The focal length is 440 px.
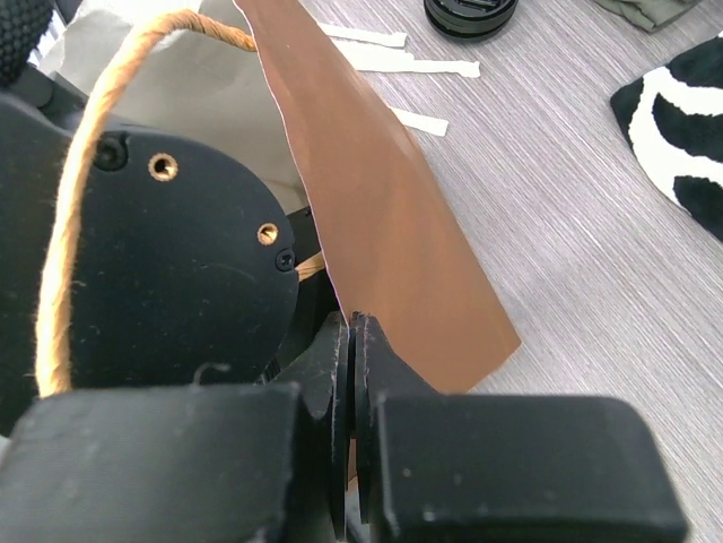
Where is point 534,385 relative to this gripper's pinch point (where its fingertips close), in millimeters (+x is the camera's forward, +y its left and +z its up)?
(226, -149, -79)

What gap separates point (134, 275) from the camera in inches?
3.50

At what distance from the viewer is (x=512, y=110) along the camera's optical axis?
41.8 cm

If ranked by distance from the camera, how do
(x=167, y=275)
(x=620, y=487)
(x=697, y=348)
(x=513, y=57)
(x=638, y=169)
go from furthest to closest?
(x=513, y=57) → (x=638, y=169) → (x=697, y=348) → (x=167, y=275) → (x=620, y=487)

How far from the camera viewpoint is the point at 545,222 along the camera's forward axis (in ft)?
1.30

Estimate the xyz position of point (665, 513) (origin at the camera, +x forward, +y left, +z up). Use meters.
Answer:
(0.030, -0.021, -0.016)

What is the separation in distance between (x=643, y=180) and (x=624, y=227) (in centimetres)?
4.7

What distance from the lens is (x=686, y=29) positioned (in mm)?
402

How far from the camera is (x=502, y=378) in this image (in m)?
0.38

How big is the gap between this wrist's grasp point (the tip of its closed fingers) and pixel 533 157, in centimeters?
32.7

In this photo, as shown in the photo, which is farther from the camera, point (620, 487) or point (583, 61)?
point (583, 61)

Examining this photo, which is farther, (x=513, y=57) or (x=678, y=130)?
(x=513, y=57)

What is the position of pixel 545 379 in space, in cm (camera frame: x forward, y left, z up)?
(37.4, -15.5, -9.2)

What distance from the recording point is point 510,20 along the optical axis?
433mm

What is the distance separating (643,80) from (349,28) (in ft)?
0.93

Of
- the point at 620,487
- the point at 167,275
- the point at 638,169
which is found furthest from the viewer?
the point at 638,169

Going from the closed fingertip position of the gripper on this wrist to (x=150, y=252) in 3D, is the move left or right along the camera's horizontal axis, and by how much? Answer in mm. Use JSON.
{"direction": "left", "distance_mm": 40}

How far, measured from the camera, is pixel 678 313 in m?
0.36

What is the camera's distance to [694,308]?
14.33 inches

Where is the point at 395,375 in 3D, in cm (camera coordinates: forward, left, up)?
(9.1, -0.7, -2.1)

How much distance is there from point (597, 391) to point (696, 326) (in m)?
0.10

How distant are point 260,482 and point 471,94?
45.1 cm

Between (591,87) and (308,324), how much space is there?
0.38 m

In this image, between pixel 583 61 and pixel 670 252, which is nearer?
pixel 670 252

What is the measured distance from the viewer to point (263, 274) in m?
0.10

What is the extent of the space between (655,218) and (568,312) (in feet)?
0.37

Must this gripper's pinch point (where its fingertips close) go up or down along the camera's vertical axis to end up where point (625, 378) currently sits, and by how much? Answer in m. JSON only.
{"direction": "down", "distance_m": 0.071}
